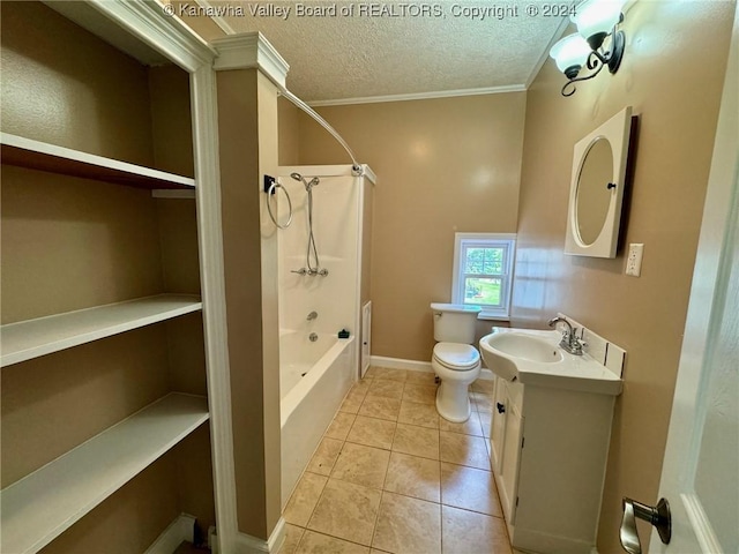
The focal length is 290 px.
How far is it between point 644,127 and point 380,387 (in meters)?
2.46

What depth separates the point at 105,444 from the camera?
0.96m

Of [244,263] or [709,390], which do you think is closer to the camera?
[709,390]

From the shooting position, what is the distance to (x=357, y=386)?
2719mm

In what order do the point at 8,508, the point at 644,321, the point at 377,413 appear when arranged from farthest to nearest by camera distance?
the point at 377,413, the point at 644,321, the point at 8,508

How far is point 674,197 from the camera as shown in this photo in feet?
3.06

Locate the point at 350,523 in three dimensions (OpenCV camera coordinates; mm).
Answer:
(-94, 1213, 1421)

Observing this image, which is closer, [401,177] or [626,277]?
[626,277]

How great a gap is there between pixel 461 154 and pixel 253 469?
284 centimetres

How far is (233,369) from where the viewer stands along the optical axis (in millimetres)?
1166

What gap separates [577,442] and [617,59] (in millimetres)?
1648

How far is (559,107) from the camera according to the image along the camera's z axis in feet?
6.10

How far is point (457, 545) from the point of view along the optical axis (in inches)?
52.3

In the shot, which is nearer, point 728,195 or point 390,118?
point 728,195

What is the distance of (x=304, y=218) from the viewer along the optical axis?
9.04 ft

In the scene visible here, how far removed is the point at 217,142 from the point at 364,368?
2.40 m

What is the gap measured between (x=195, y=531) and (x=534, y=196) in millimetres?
2900

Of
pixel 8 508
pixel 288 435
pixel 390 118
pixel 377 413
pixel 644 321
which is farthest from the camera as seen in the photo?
pixel 390 118

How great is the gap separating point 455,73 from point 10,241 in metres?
2.82

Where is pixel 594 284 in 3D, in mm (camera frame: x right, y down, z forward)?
(1060, 35, 1362)

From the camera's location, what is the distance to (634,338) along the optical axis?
1082mm

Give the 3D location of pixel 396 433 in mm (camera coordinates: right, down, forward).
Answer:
(195, 1124, 2074)

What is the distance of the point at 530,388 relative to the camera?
123 centimetres
